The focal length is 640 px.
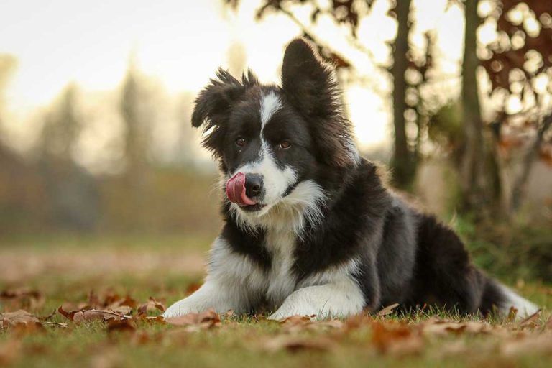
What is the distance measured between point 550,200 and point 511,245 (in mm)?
2783

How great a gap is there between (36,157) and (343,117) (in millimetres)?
21749

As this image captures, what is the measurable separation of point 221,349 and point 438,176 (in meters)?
7.09

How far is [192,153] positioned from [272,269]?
127ft

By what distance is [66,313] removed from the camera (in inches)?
181

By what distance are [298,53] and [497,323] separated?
2.31 metres

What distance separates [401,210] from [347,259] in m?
0.93

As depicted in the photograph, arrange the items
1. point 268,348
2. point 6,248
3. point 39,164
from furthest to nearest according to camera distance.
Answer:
point 39,164, point 6,248, point 268,348

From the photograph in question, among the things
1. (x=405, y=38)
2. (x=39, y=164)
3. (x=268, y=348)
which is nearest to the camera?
(x=268, y=348)

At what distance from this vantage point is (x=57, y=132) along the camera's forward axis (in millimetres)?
28141

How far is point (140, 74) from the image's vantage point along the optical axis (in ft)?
104

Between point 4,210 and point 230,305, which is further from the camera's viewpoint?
point 4,210

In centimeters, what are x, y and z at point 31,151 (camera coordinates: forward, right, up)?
(2558, -968, 130)

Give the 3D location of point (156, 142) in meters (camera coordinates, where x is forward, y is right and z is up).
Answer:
(35.78, -6.64, 2.29)

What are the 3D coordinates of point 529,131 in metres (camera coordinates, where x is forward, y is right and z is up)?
(8.91, 3.50, 0.73)

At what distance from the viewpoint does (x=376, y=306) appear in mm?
4625

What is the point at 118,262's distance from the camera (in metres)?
14.4

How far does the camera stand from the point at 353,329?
10.6ft

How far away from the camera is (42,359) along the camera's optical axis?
2605mm

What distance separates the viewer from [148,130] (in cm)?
3111

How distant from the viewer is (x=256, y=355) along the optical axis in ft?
8.77

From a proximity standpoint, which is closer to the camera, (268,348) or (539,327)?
(268,348)

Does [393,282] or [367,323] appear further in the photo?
[393,282]
